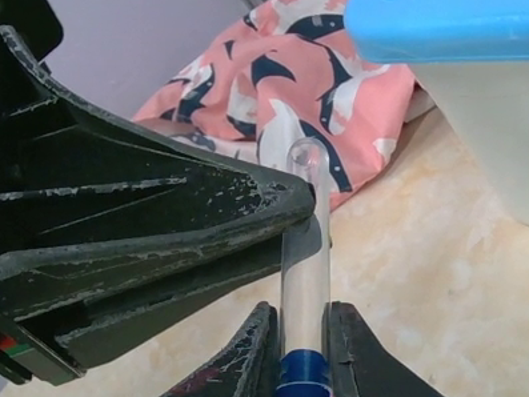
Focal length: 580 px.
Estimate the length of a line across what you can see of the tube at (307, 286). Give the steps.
Physical span: about 1.2 cm
Endpoints: (282, 286), (330, 286)
Apparent span = 330 - 282 = 48 px
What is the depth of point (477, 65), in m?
0.260
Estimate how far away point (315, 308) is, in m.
0.137
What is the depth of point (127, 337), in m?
0.167
